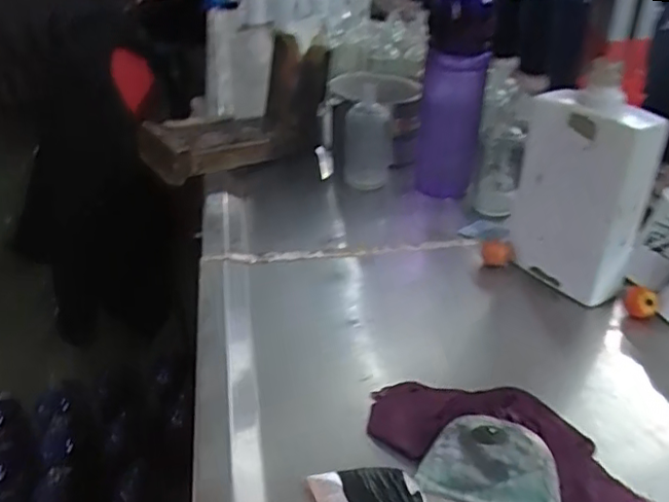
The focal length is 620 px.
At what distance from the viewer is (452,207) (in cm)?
73.4

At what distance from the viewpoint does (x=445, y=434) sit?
15.68 inches

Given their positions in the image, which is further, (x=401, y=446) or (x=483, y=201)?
(x=483, y=201)

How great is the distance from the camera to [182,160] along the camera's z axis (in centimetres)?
77.5

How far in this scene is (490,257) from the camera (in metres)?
0.614

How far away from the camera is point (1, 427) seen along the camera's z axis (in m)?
1.031

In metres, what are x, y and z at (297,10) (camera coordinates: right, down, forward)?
(-0.104, -0.675, 1.737)

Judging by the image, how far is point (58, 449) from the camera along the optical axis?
3.284 ft

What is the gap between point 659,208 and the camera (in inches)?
22.77

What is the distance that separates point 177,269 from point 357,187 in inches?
23.62

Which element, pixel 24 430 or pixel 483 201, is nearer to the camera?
pixel 483 201

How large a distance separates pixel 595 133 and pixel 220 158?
467 mm

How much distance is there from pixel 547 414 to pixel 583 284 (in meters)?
0.176

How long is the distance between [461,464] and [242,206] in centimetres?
50.1

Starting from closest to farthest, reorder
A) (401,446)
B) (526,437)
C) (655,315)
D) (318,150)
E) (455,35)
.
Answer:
(526,437)
(401,446)
(655,315)
(455,35)
(318,150)

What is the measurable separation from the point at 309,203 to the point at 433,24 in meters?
0.302

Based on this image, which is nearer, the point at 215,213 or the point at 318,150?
the point at 215,213

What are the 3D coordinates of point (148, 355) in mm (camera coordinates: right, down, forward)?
(-432, 243, 1449)

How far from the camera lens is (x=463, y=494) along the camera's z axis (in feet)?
1.252

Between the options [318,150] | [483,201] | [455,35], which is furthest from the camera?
[318,150]

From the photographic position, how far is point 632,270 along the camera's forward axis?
59.1 cm

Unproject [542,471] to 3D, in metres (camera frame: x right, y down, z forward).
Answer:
(0.128, 0.136, 0.376)

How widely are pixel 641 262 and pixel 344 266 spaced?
11.42 inches
